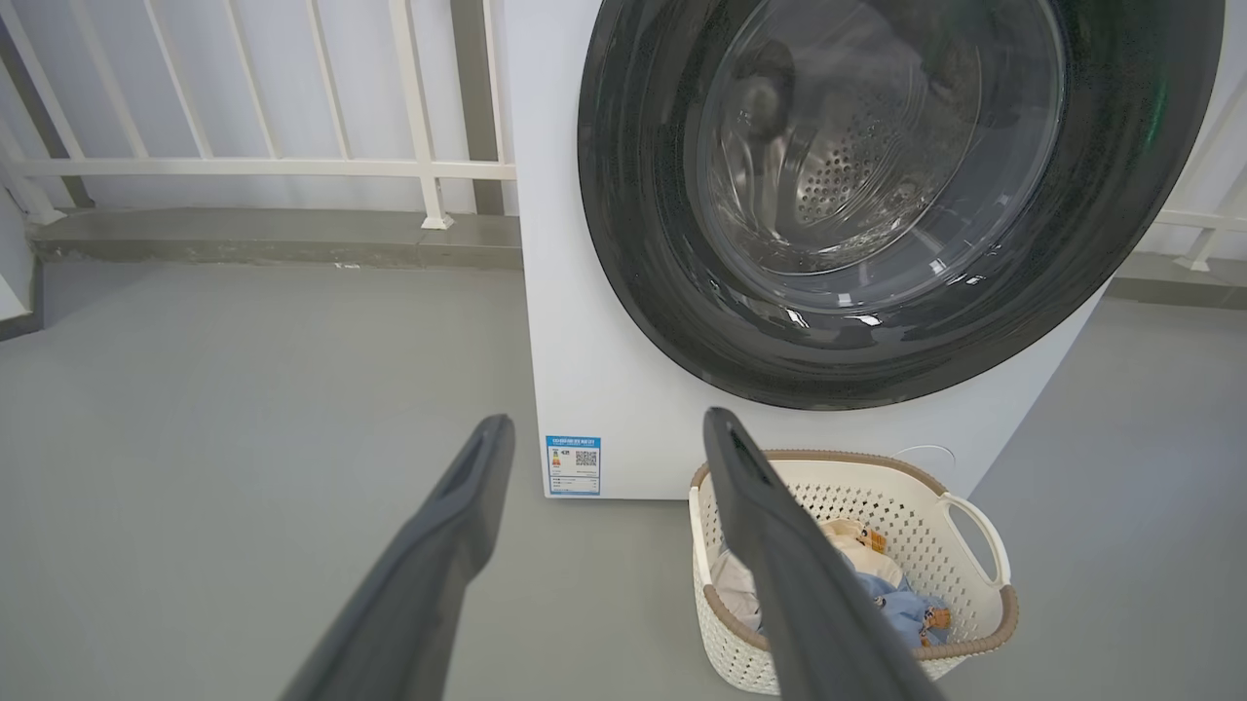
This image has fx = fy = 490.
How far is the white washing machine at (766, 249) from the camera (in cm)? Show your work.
True size: about 51.5 cm
Edge pixels: (523, 249), (1130, 249)
Size in pixels = 1130 - 523 = 607 px
Distance from the camera = focal length * true size / size in pixels = 490 * 51.5 / 607 = 41.6 cm
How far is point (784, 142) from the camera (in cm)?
43.0
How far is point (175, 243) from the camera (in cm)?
119.1
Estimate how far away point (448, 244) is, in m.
1.222
